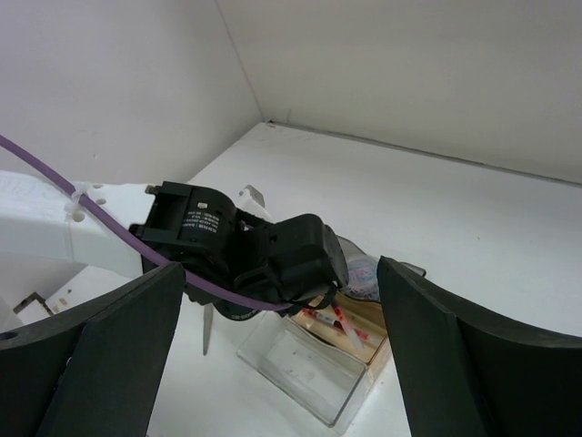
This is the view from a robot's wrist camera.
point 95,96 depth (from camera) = 0.74 meters
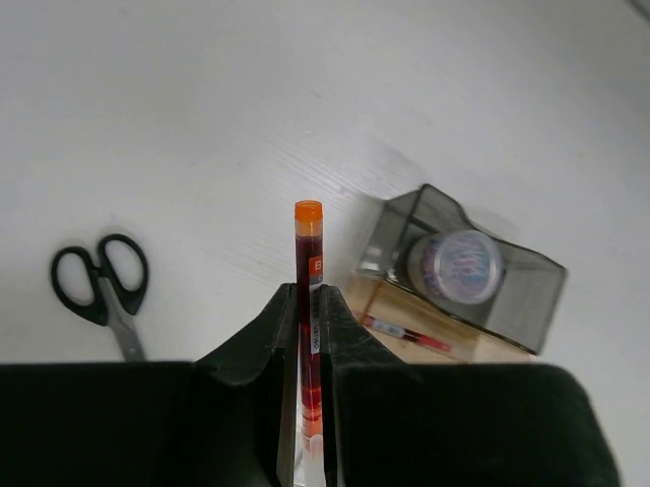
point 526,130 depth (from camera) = 0.39 meters
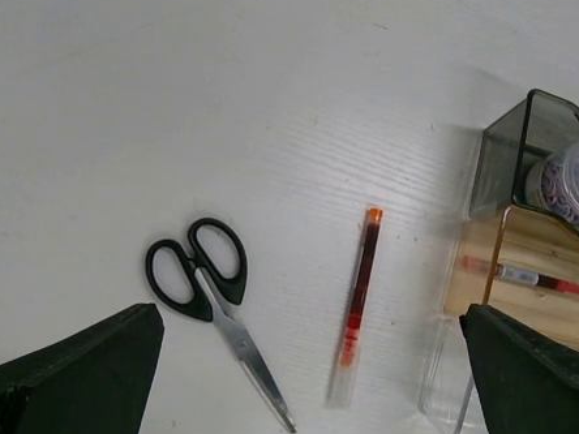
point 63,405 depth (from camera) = 0.10 meters
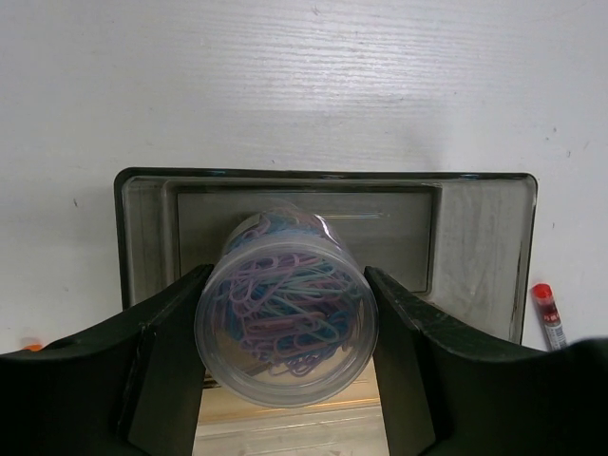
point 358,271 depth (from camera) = 0.12 meters
